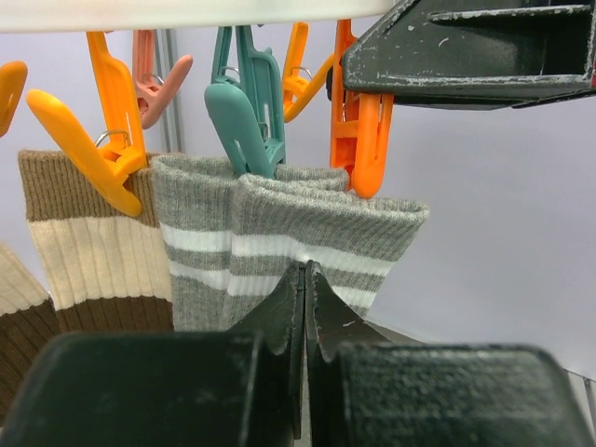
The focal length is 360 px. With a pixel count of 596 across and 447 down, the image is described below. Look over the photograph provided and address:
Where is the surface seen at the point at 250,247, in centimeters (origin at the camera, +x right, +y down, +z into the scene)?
(-2.0, 0.9, 13.6)

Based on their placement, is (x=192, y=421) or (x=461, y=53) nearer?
(x=192, y=421)

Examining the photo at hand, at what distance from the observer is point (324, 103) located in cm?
54.6

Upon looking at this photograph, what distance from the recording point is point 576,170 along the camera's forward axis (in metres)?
0.433

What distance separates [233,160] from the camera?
130 millimetres

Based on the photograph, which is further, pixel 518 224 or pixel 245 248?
pixel 518 224

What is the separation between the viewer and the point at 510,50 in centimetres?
12.7

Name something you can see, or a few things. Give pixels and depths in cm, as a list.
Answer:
- grey striped sock (307, 223): 13.0 cm
- teal peg (244, 113): 11.7 cm

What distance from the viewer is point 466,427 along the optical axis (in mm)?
29

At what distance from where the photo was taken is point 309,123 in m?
0.567

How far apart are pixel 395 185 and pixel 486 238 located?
0.490 feet

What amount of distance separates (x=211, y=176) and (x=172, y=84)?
0.372 feet

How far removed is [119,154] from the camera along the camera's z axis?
128mm

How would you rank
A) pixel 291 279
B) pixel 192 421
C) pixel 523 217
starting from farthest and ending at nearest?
1. pixel 523 217
2. pixel 291 279
3. pixel 192 421

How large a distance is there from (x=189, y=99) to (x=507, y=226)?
0.558 m

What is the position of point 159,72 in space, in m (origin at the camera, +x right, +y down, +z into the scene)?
(-0.244, -0.259, 0.616)

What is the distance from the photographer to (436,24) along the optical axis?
0.124 metres

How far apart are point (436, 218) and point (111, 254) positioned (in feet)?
1.558
